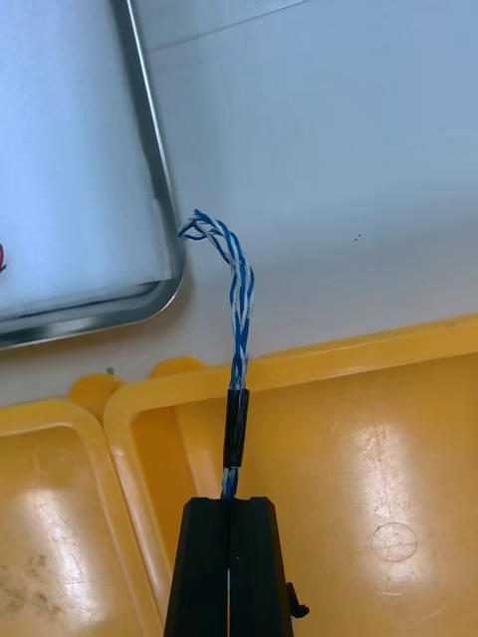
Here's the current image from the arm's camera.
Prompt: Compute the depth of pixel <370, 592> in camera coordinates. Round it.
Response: 29 centimetres

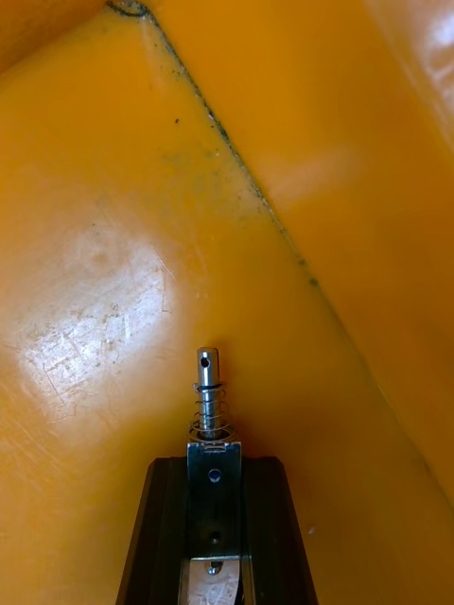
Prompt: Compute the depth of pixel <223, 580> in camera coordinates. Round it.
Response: 11 centimetres

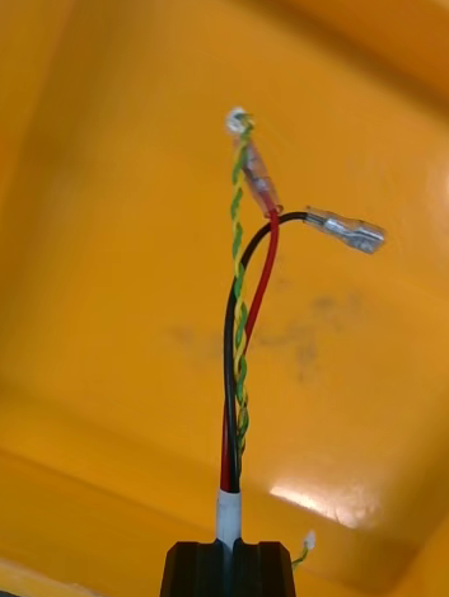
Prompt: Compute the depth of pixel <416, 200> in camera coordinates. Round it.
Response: 24 centimetres

